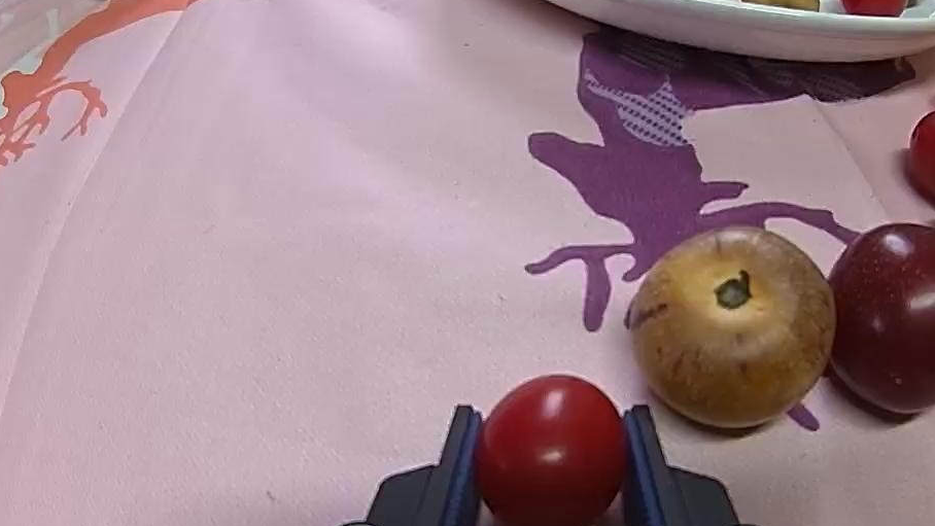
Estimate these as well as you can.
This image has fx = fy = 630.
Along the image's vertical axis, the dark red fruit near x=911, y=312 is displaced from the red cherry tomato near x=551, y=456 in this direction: up.
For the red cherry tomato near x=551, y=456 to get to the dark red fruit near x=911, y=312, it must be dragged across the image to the right.
